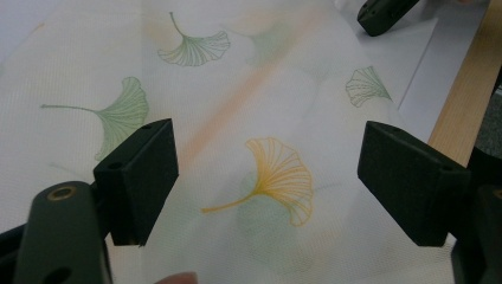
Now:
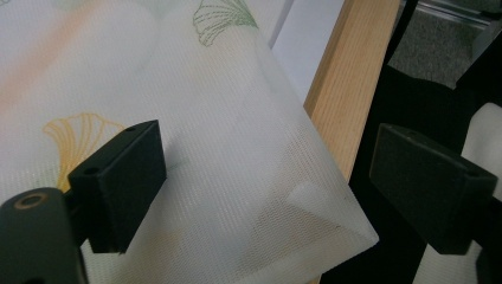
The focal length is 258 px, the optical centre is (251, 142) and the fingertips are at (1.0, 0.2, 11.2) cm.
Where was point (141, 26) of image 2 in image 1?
[307, 86]
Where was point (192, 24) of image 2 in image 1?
[345, 90]
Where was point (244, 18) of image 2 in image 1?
[383, 93]
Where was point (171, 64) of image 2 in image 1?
[330, 115]
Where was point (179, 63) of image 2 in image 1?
[336, 116]
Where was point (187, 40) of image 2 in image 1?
[341, 101]
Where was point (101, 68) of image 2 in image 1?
[279, 109]
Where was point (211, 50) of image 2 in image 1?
[359, 110]
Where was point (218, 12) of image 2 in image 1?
[365, 85]
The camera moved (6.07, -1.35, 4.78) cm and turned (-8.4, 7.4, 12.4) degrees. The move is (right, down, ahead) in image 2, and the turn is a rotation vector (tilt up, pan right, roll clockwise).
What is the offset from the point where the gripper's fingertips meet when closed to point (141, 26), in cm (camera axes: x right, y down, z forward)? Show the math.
Same point in image 1: (307, 86)
Lens distortion: small
With the camera's turn undone = (307, 86) rotated by (8.4, -7.4, -12.4) degrees = (257, 39)
Shift in x = 257 − 141 = 116 px
Pixels from centre = 257 − 251 = 6 px
Depth = (focal length × move right − pixels from centre × move ahead) / shift = (258 × 6.07 − 6 × 4.78) / 116 = (1566.06 − 28.68) / 116 = 1537.38 / 116 = 13.3 cm
Right of the camera = (x − centre x) × depth / focal length = (141 − 251) × 13.3 / 258 = -5.7 cm
Down from the camera = (y − centre y) × depth / focal length = (26 − 142) × 13.3 / 258 = -6.0 cm
Offset = (right, down, depth) − fingertips = (-5.7, -6.0, 13.3) − (1.0, 0.2, 11.2) = (-6.7, -6.2, 2.1) cm
Would closing now pinch that exact spot? no
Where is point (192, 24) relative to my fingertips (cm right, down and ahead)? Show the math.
Same point in image 1: (345, 90)
Lens distortion: small
With the camera's turn undone = (345, 90) rotated by (8.4, -7.4, -12.4) degrees = (295, 36)
Shift in x = 295 − 192 = 103 px
Pixels from centre = 295 − 251 = 44 px
Depth = (focal length × move right − pixels from centre × move ahead) / shift = (258 × 6.07 − 44 × 4.78) / 103 = (1566.06 − 210.32) / 103 = 1355.74 / 103 = 13.2 cm
Right of the camera = (x − centre x) × depth / focal length = (192 − 251) × 13.2 / 258 = -3.0 cm
Down from the camera = (y − centre y) × depth / focal length = (24 − 142) × 13.2 / 258 = -6.0 cm
Offset = (right, down, depth) − fingertips = (-3.0, -6.0, 13.2) − (1.0, 0.2, 11.2) = (-4.0, -6.2, 2.0) cm
Would closing now pinch that exact spot? no
